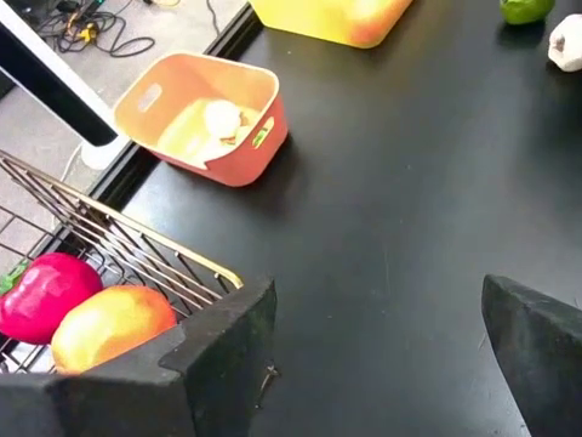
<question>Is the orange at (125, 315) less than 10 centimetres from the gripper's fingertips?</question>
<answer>no</answer>
